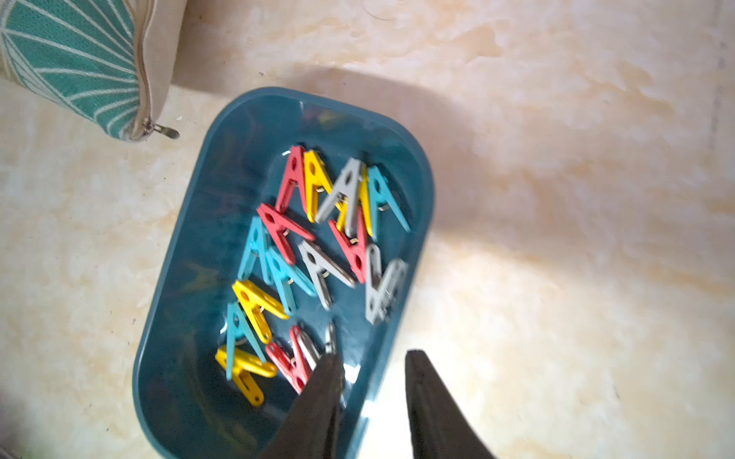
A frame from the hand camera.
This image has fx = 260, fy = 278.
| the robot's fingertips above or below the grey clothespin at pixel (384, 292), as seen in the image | below |
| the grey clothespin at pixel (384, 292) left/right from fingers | right: 0.7 cm |
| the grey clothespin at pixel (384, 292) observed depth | 20.1 cm |
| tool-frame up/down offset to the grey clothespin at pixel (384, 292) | down: 4.4 cm |
